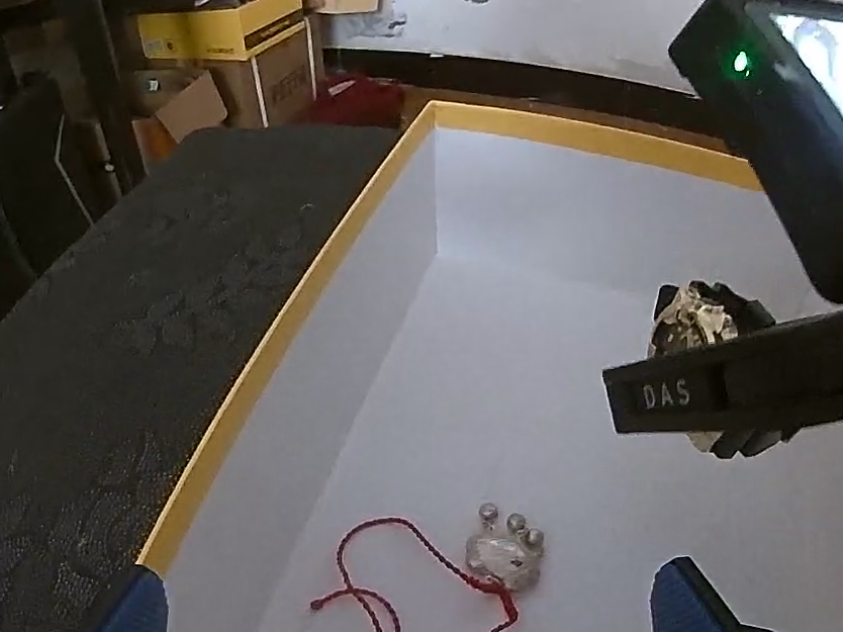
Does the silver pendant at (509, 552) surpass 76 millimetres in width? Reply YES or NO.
NO.
